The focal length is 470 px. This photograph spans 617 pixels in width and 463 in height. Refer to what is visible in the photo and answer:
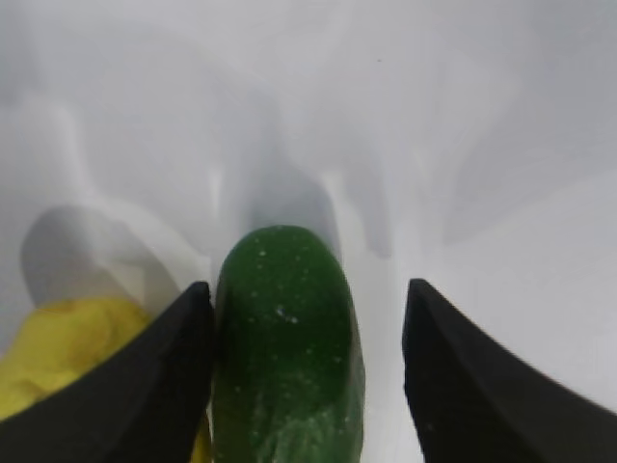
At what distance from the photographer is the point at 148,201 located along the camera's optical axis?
145 millimetres

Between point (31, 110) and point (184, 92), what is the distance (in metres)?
0.046

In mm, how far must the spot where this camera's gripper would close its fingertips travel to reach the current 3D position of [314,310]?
11

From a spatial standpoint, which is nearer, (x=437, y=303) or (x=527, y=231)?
(x=437, y=303)

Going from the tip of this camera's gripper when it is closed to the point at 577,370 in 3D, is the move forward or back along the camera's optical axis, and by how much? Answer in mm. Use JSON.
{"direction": "forward", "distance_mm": 30}

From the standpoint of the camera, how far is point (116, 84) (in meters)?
0.138

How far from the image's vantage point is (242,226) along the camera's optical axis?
0.145 metres

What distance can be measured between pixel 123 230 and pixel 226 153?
40 mm

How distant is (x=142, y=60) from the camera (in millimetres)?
137

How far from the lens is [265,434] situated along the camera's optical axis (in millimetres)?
109

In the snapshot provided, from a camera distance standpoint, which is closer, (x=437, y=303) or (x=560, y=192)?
(x=437, y=303)

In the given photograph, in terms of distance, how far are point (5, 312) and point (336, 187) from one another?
114 millimetres

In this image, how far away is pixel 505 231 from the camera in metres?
0.143

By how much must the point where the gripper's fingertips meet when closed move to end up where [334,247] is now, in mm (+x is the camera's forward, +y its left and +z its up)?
(25, -8, 15)

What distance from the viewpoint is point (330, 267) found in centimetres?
11.7

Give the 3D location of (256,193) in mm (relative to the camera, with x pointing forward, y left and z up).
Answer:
(143, 16, 6)

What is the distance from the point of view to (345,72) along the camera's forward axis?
135mm

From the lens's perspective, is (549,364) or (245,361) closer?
(245,361)

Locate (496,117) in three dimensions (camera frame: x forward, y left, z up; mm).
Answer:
(136, -53, 28)

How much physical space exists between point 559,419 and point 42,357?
11.4 cm

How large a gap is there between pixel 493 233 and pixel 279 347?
0.075 m

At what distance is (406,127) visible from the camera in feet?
0.452

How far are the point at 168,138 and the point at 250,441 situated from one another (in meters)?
0.086

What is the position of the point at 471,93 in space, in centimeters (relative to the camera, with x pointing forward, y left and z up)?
(13.5, -4.6, 3.4)

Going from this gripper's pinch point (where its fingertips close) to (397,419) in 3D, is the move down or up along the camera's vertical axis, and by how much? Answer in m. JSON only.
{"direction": "down", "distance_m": 0.042}
